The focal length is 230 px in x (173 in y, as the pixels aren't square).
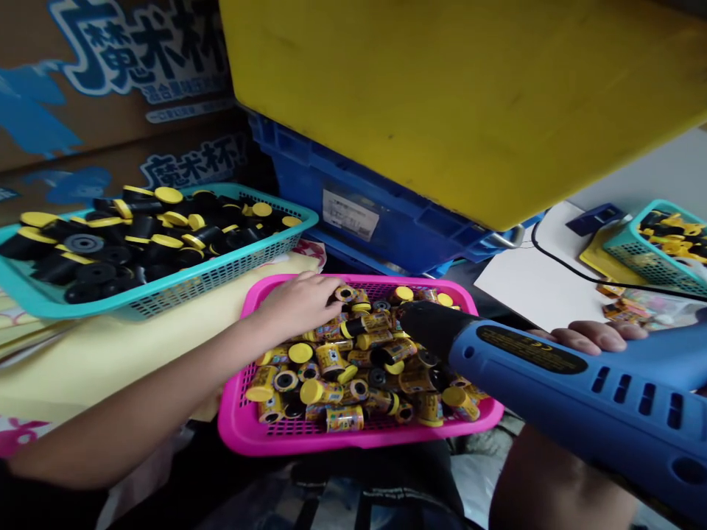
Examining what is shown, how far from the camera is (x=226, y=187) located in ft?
1.514

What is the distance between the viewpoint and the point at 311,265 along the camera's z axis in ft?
1.543

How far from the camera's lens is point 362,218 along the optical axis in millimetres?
378

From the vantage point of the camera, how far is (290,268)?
1.466 ft

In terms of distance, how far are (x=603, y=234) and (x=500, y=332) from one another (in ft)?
2.546

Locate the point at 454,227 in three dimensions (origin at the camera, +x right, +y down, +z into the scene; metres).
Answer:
(0.119, -0.058, 0.272)

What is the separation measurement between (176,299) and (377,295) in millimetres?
293

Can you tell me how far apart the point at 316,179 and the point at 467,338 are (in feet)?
1.101

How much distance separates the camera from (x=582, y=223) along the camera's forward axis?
2.157 ft

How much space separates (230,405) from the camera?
0.839 feet

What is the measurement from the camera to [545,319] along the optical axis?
1319 mm

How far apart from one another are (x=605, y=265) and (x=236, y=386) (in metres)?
0.892

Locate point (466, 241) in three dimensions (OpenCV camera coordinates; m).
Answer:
(0.137, -0.039, 0.282)

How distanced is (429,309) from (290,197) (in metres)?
0.371

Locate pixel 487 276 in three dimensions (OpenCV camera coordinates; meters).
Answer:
(0.791, 0.087, 1.361)

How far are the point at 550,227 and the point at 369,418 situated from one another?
2.633ft

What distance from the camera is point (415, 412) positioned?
0.966 feet

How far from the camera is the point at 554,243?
648mm
